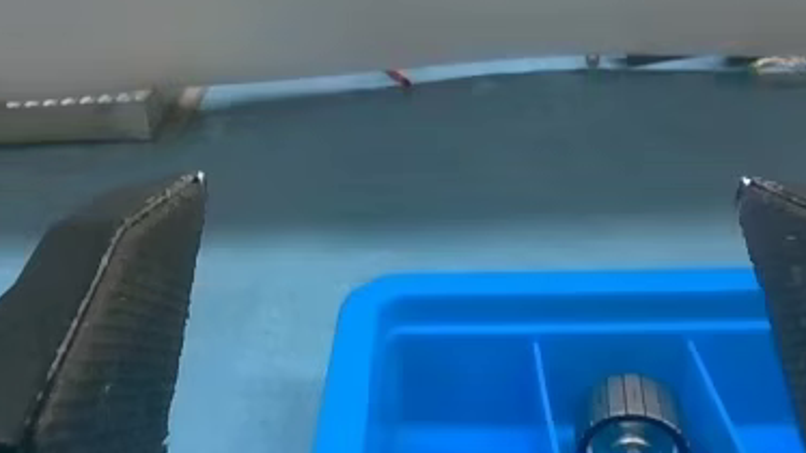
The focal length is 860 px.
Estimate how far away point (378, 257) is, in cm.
42.1
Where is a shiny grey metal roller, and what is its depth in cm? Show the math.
Position in the image: (630, 421)
Opposite edges: (585, 415), (679, 415)
Apparent size = 679 − 585 = 94 px
Actual size ≈ 2.8 cm
Depth = focal length × actual size ÷ apparent size = 860 × 2.8 ÷ 94 = 25.6 cm
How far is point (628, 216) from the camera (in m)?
0.444
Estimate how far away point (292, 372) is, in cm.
33.7
